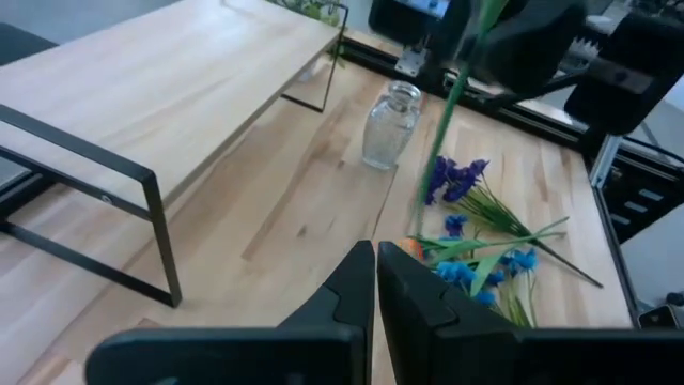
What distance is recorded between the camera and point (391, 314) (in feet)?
0.279

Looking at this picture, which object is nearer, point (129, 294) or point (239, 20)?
point (129, 294)

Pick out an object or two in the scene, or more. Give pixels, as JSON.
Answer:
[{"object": "clear vase", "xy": [390, 124]}]

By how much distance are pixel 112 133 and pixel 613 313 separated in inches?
21.48

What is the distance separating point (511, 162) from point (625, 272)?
0.687 ft

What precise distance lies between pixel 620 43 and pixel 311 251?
1.014 ft

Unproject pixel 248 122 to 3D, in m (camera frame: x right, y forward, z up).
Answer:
(-0.083, 0.296, 0.063)

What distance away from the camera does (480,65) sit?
154mm

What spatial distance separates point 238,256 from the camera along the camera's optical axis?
36.6 cm

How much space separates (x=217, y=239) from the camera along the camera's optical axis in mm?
373

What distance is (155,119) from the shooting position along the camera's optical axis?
26.4 centimetres

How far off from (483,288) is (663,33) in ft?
0.957

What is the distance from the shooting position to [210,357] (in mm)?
35

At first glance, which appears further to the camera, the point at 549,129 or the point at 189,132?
the point at 549,129

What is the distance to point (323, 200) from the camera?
43.1 centimetres

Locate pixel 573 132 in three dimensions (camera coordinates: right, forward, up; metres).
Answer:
(0.409, 0.614, 0.114)

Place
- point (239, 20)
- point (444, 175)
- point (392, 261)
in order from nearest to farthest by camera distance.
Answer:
1. point (392, 261)
2. point (239, 20)
3. point (444, 175)

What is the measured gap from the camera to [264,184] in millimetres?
430
